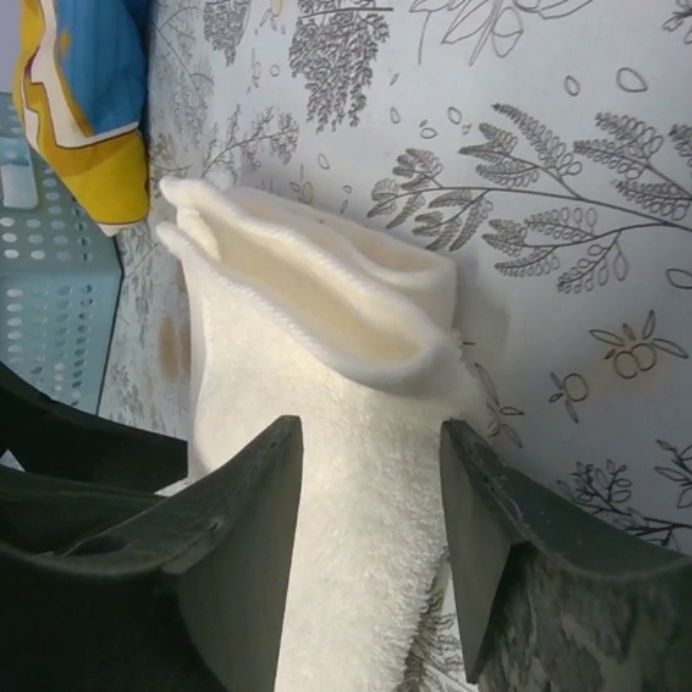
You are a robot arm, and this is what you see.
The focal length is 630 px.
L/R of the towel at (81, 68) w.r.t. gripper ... left
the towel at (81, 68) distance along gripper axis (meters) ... 0.252
